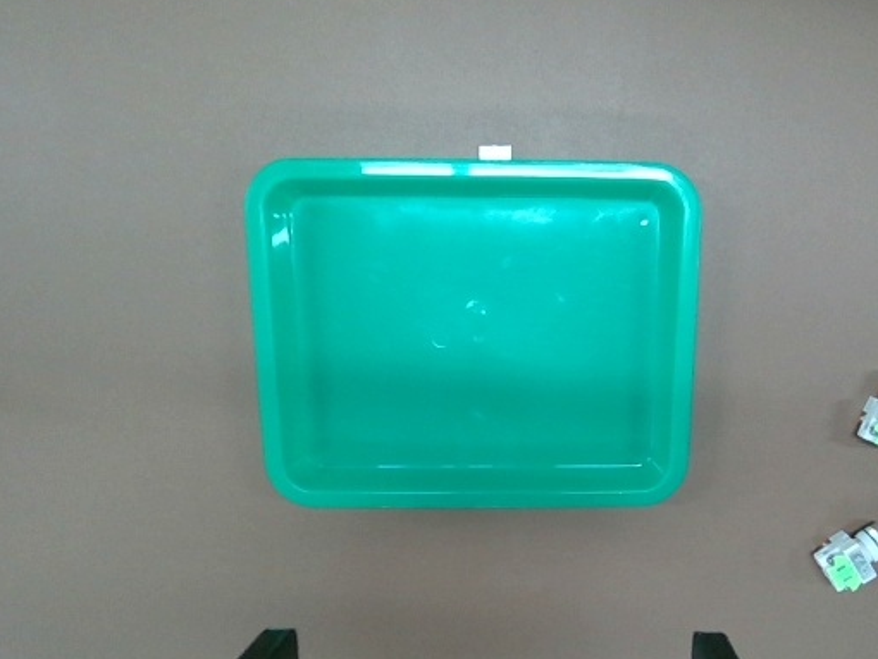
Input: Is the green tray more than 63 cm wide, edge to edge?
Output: nope
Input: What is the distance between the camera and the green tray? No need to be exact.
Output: The depth is 53 cm.
